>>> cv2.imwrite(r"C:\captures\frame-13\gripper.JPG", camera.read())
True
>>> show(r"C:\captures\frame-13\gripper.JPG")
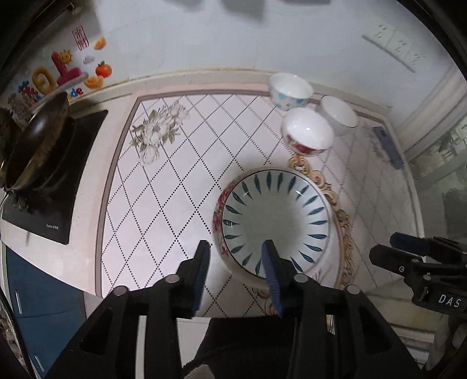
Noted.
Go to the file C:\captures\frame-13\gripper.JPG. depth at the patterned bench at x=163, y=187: 12.8 inches
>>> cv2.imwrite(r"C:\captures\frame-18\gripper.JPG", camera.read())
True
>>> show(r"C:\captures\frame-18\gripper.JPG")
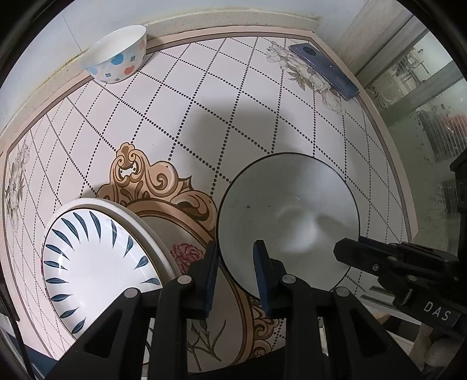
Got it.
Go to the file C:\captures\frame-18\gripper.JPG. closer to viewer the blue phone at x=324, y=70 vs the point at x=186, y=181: the point at x=186, y=181
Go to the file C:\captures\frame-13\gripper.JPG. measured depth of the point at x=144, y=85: 16.0 inches
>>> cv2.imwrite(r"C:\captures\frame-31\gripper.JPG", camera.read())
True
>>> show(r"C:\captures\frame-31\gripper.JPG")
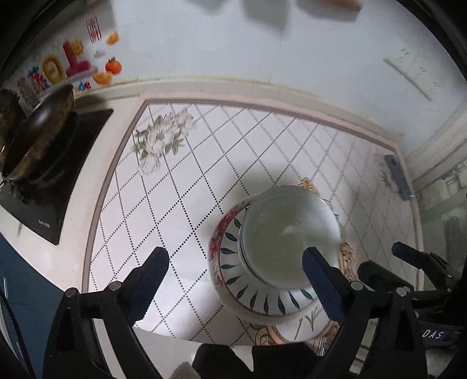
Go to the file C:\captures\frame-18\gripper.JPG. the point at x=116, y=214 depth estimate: 5.2 inches
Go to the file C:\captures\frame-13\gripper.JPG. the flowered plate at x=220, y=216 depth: 10.3 inches
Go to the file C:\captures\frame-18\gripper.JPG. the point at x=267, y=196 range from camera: 6.4 inches
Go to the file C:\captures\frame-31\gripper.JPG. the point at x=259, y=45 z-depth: 11.5 inches
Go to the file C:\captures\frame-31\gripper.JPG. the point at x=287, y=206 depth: 7.6 inches
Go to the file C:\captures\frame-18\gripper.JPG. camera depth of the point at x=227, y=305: 6.7 inches
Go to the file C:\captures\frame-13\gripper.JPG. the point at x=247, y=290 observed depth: 10.6 inches
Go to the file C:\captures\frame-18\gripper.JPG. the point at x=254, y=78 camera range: 8.7 inches
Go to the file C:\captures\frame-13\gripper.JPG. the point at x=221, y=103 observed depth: 16.0 inches
